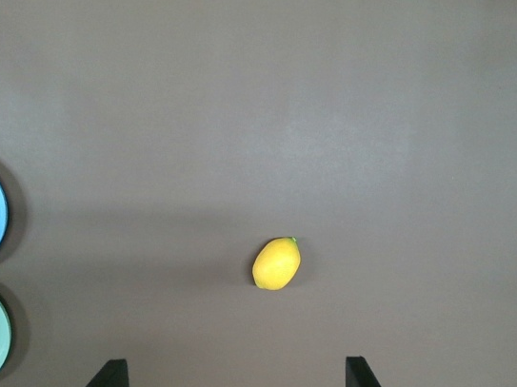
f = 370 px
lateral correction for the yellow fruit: right
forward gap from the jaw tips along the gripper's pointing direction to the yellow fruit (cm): 37.2
